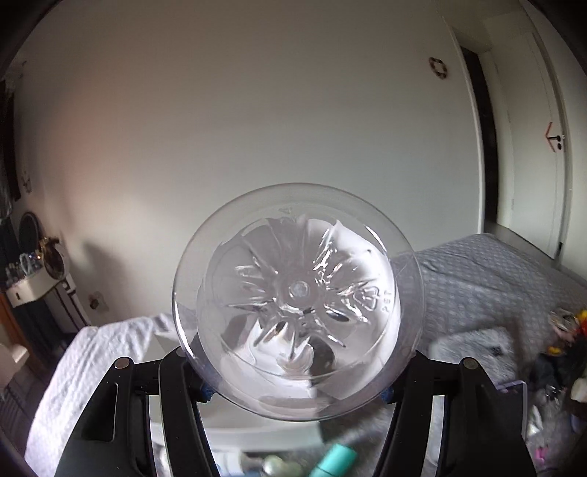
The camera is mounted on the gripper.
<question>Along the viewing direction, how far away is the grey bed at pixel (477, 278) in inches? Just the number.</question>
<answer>19.6</answer>
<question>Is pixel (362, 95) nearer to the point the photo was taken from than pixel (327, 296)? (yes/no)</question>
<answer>No.</answer>
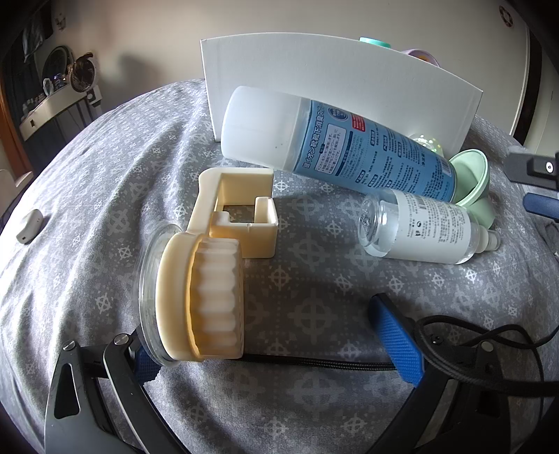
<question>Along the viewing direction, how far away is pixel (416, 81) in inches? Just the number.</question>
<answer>5.6</answer>
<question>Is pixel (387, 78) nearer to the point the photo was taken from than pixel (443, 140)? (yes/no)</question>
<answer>Yes.</answer>
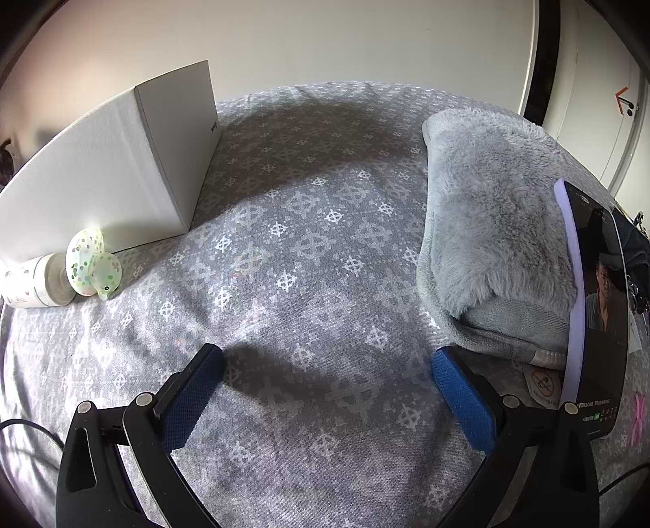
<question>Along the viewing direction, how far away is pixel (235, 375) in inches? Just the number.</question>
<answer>4.6</answer>
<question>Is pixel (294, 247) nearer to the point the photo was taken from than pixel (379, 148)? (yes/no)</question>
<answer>Yes.</answer>
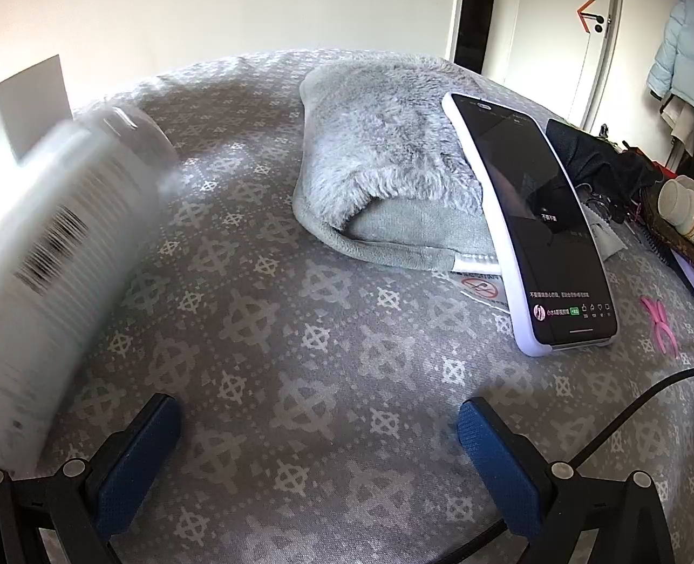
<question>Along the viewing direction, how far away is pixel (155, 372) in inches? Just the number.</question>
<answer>3.9</answer>
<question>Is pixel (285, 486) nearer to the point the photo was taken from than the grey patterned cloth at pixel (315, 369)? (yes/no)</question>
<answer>Yes.</answer>
